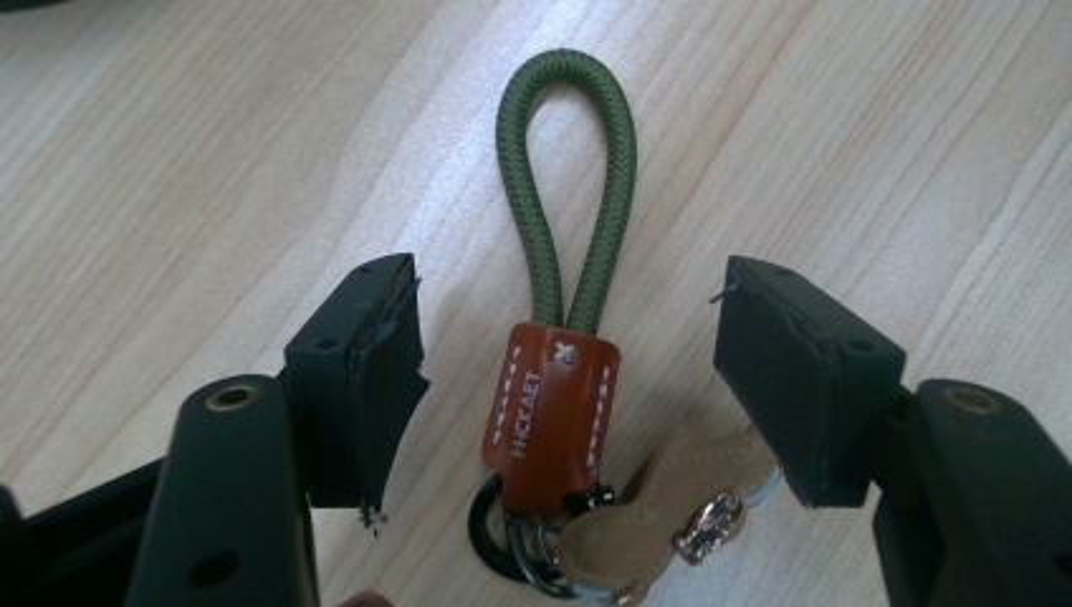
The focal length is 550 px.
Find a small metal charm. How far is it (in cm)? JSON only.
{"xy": [709, 524], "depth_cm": 12.1}
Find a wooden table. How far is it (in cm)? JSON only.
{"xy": [190, 153], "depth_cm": 12.9}
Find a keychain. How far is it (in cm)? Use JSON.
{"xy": [557, 380], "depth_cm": 11.8}
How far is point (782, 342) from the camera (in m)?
0.086
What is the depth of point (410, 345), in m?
0.099
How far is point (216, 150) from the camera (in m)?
0.130
